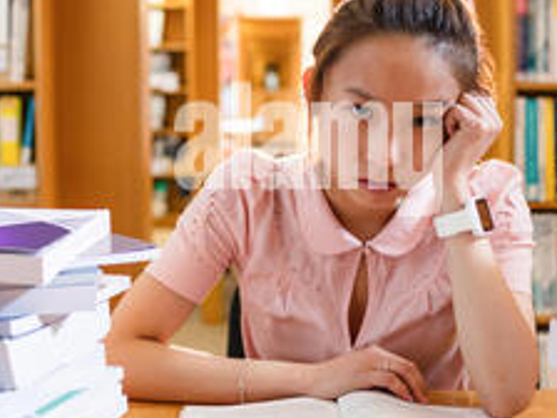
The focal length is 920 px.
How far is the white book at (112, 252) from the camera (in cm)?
94.2
